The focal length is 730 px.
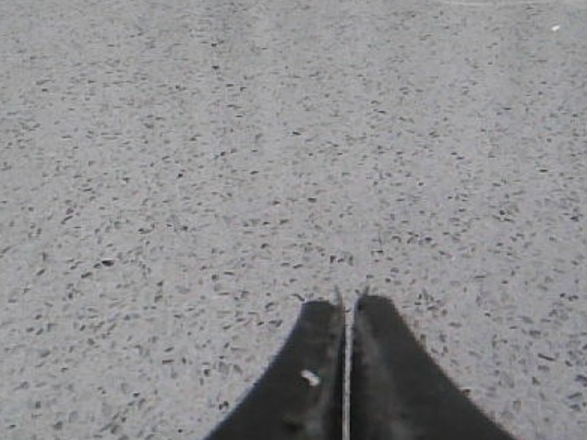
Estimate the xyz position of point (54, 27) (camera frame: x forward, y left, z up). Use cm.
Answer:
(34.8, 11.1, 9.0)

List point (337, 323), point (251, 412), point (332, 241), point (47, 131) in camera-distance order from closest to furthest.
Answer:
point (251, 412)
point (337, 323)
point (332, 241)
point (47, 131)

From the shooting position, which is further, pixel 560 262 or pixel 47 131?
pixel 47 131

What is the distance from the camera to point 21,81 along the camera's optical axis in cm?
30.2

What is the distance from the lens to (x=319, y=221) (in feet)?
0.707

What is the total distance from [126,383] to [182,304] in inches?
1.04

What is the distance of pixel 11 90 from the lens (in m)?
0.296

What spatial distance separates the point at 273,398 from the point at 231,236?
12.8cm

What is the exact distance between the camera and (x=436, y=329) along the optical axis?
0.586ft

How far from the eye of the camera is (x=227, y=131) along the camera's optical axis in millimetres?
260

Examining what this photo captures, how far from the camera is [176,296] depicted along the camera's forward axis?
195 mm

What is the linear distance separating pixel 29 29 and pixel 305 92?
0.487 feet

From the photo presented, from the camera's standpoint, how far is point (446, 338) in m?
0.176

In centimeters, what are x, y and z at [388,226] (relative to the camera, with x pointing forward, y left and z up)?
(21.2, -2.7, -0.2)

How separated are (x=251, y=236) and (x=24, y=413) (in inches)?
2.90

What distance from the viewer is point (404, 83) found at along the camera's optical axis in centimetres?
28.3

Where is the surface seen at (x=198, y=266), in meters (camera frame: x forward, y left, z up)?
(0.204, 0.026, -0.013)

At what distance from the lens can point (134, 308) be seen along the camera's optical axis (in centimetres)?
19.2

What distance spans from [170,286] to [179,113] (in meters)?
0.095

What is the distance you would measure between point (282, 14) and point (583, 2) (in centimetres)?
14.3

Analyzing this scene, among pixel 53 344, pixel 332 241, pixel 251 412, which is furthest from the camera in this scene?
pixel 332 241

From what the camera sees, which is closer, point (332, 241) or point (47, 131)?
point (332, 241)

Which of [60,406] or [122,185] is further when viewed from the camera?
[122,185]
